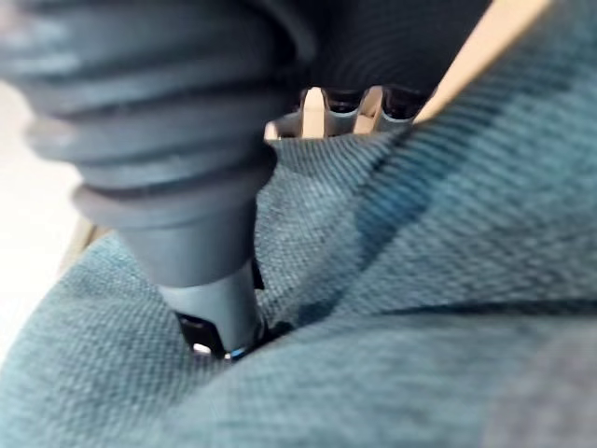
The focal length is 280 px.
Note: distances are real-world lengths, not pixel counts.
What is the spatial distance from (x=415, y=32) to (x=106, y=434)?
127 millimetres

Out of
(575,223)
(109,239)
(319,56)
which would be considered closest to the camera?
(575,223)

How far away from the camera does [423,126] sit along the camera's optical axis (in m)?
0.081

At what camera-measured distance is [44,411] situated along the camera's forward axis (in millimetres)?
71

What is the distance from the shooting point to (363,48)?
76 mm

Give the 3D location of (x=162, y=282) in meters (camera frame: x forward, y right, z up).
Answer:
(0.071, -0.032, -0.012)

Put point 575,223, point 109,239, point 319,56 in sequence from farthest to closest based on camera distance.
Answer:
point 109,239
point 319,56
point 575,223

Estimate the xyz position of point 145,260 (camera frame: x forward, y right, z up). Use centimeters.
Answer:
(6.7, -3.5, -0.6)

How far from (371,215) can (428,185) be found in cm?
1.8

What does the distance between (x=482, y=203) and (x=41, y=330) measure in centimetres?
13.2

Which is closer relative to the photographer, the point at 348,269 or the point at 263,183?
the point at 263,183

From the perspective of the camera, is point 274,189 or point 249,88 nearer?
point 249,88

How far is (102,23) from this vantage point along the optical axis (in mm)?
40

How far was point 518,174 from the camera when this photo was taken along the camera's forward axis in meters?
0.061

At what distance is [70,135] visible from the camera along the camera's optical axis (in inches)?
1.97

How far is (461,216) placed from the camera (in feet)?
0.228

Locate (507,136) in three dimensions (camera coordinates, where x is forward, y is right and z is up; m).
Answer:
(0.062, 0.048, 0.022)

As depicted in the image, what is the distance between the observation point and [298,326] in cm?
8.5

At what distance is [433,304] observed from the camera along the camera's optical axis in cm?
6.5

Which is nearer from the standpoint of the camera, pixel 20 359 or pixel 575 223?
pixel 575 223

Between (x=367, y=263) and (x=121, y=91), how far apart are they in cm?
7.1

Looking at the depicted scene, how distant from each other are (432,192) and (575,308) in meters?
0.038
